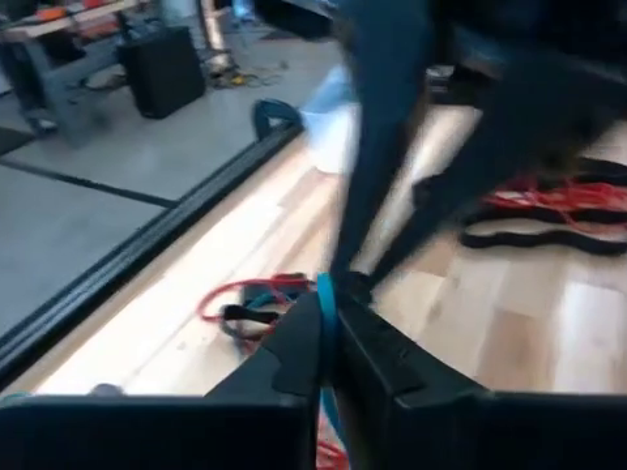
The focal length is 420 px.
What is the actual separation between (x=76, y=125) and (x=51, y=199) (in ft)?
3.584

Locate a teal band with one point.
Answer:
(325, 313)

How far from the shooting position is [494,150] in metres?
0.103

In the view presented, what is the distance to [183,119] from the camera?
324.9 cm

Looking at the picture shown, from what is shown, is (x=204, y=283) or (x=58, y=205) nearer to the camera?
(x=204, y=283)

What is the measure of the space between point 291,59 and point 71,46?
1964 millimetres

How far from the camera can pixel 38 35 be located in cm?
281.2

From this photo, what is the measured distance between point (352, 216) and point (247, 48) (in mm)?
5095

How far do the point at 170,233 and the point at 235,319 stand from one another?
16.8cm

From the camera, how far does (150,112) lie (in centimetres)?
333.3

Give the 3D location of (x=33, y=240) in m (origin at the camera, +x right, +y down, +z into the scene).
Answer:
(-1.473, 0.031, 2.125)

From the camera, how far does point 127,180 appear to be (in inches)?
99.98

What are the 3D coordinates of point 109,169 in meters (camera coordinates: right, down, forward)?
(-1.343, -0.433, 2.697)

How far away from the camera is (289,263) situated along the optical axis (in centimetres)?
40.4

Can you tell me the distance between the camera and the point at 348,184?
116 millimetres

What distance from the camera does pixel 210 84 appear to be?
12.660 feet

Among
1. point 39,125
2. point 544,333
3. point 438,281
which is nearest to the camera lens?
point 544,333

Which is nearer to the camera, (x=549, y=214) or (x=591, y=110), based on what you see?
(x=591, y=110)
